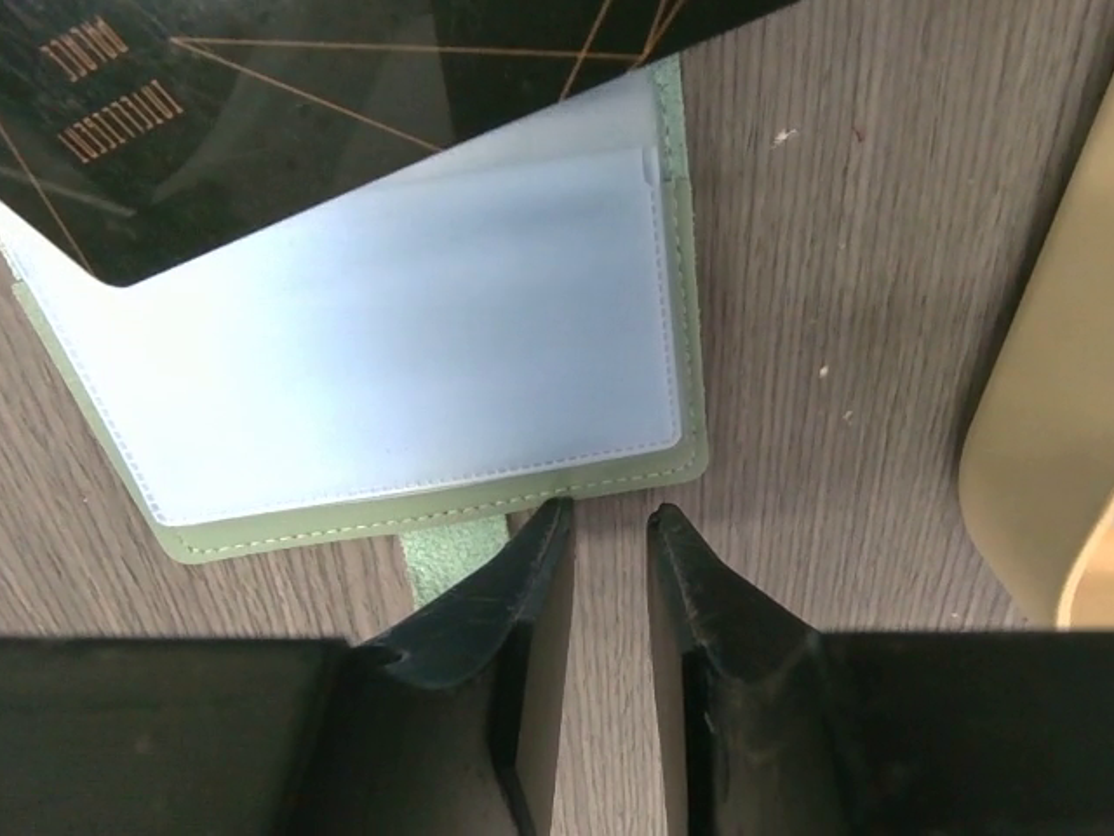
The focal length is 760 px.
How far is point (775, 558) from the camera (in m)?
0.166
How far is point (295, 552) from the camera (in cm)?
15.1
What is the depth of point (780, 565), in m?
0.168
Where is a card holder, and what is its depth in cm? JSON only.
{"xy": [416, 364], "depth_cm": 12.7}
